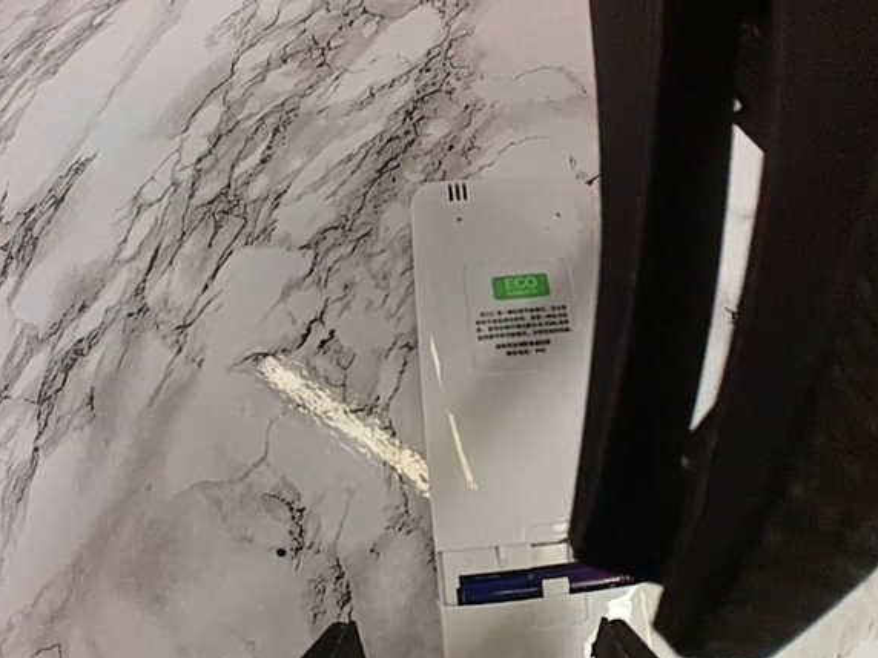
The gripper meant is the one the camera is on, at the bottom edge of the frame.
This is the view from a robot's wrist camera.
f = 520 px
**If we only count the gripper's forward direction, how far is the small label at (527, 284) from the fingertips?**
6.9 centimetres.

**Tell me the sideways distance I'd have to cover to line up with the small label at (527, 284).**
Right by 1.3 centimetres.

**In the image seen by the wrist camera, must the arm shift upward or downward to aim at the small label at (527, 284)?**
Up.

